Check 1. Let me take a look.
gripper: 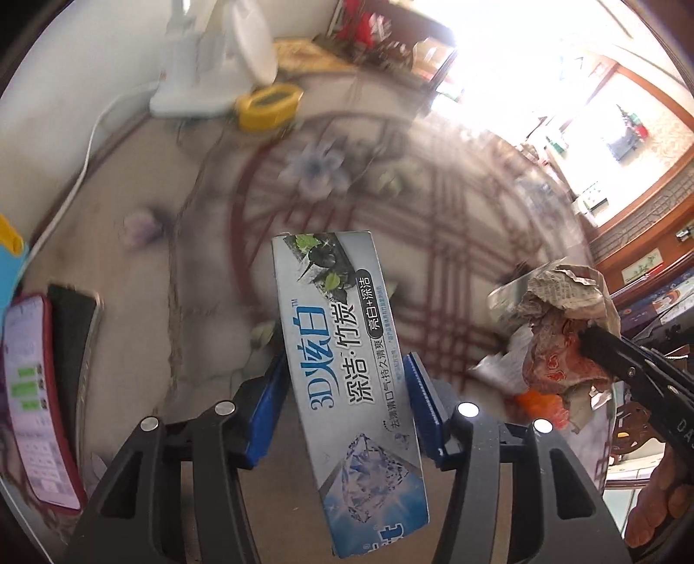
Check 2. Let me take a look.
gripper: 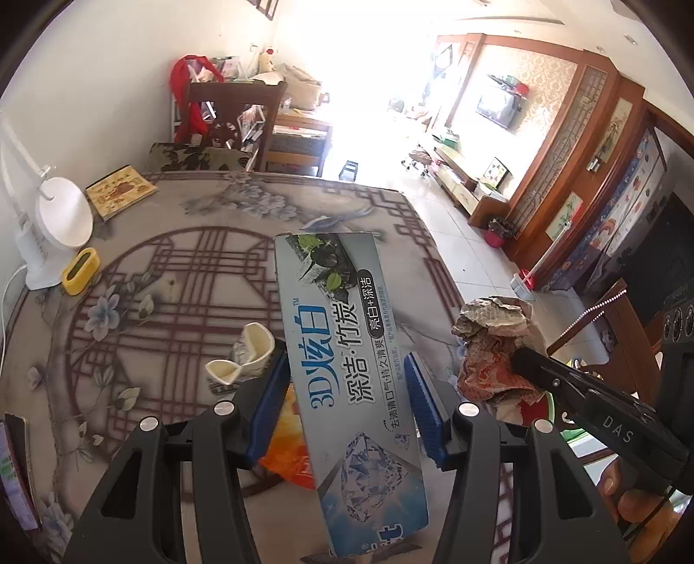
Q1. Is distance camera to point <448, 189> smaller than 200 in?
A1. yes

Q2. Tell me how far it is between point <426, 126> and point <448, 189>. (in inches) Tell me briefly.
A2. Straight-line distance, point <426, 126> to point <448, 189>: 70.4 in.

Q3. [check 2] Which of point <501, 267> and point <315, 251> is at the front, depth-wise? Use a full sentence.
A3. Looking at point <501, 267> and point <315, 251>, what sits nearer the lens is point <315, 251>.

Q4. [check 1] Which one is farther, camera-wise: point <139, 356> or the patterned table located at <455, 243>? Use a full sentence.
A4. Depth comparison of point <139, 356> and the patterned table located at <455, 243>: the farther is the patterned table located at <455, 243>.

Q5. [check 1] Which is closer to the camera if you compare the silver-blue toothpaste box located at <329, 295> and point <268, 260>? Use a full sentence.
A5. Between the silver-blue toothpaste box located at <329, 295> and point <268, 260>, the one that comes first in depth is the silver-blue toothpaste box located at <329, 295>.

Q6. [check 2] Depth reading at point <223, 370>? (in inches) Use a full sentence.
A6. From where the picture was taken, point <223, 370> is about 8.4 in away.

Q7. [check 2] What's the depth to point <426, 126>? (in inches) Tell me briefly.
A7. Point <426, 126> has a depth from the camera of 143.7 in.

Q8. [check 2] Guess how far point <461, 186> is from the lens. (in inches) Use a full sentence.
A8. The distance from the camera to point <461, 186> comes out to 99.4 in.

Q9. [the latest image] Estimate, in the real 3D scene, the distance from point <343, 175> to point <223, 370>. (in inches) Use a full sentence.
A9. Taking depth into account, point <343, 175> and point <223, 370> are 95.6 in apart.

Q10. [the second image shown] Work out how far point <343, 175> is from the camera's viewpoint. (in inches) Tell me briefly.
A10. Point <343, 175> has a depth from the camera of 92.2 in.

